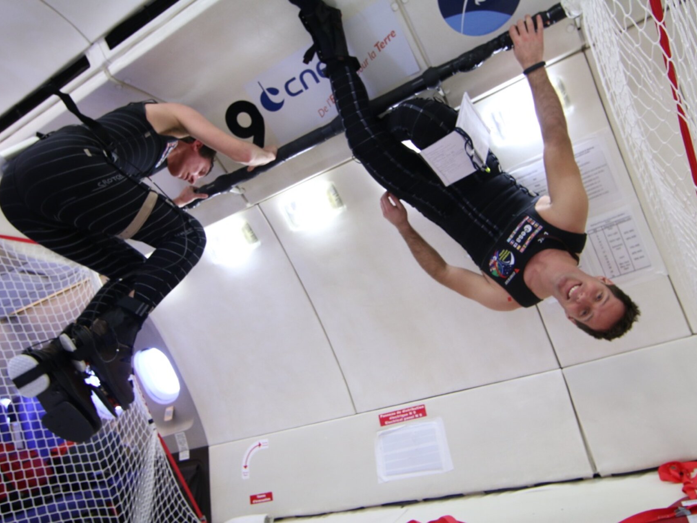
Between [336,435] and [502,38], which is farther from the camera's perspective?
[336,435]

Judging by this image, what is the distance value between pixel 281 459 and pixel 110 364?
1545mm

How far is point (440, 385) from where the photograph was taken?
2.79 m

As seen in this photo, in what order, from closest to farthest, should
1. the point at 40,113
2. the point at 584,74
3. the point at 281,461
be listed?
the point at 584,74
the point at 40,113
the point at 281,461

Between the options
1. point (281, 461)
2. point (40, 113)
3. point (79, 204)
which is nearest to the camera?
point (79, 204)

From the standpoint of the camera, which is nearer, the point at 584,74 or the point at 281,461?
the point at 584,74

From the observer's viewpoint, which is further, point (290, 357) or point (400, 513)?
point (290, 357)

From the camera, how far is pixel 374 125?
231cm

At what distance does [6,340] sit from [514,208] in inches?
110

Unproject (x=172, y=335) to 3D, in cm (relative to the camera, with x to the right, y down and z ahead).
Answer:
(-121, 51, 349)

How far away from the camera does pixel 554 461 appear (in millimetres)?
2464

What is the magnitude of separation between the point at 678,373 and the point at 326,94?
2.05 meters

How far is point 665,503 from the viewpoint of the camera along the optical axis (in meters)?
1.91

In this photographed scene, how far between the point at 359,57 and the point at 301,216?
0.92 metres

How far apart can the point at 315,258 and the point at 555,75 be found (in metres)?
1.53

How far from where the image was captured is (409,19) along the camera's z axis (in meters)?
2.25

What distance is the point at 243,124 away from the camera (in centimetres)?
263

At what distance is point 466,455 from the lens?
265 cm

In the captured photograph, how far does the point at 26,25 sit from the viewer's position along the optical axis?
2.26 metres

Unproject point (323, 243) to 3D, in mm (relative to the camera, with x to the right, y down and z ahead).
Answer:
(-143, -100, 2907)

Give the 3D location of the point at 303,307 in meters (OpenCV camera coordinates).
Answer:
(-0.27, 0.28, 3.08)

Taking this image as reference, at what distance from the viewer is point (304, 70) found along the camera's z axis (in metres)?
2.46

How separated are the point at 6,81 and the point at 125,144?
1.02m
